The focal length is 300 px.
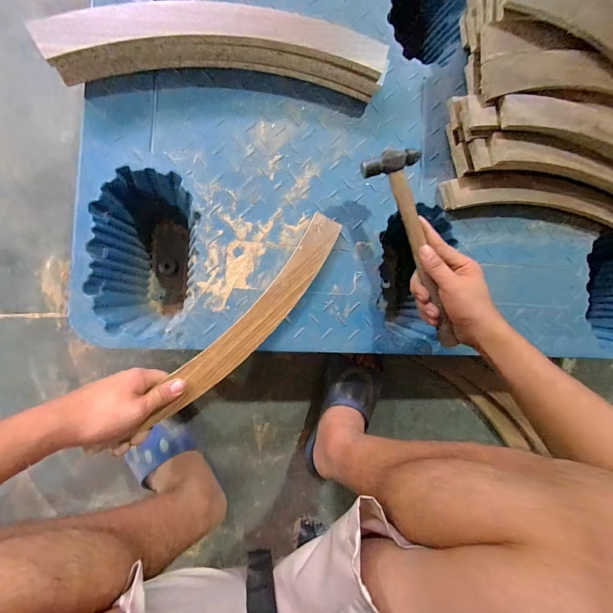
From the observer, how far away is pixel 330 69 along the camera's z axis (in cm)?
43.1

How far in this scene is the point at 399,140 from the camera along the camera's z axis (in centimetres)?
48.9

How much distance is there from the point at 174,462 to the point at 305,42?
0.631 m

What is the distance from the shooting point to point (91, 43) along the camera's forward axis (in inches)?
13.94

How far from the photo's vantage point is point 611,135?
1.503 feet

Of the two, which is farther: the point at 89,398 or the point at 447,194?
the point at 447,194

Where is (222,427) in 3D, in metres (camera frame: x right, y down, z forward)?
(-0.156, 0.225, 0.558)

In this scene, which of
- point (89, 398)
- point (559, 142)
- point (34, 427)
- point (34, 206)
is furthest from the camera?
point (34, 206)

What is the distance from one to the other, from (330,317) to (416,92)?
1.306 ft

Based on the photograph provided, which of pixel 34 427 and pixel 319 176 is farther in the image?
pixel 319 176

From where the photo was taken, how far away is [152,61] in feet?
1.303

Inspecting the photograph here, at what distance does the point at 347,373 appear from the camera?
1.779ft

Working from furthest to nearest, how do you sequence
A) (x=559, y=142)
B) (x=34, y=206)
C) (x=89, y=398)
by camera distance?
(x=34, y=206)
(x=559, y=142)
(x=89, y=398)

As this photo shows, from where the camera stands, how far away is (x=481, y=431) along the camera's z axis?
0.650 metres

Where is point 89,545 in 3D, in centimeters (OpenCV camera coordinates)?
(-17.9, 19.7, 24.7)

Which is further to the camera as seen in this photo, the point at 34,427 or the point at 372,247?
the point at 372,247

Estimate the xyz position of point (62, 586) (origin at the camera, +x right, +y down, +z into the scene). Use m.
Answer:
(-0.172, 0.197, 0.211)

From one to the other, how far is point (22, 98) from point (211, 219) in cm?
40.8

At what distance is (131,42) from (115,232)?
0.237 meters

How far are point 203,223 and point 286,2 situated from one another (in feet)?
1.187

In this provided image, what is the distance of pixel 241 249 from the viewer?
17.09 inches

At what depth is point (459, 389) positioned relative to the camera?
2.121ft

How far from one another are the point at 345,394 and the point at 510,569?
35.4 cm
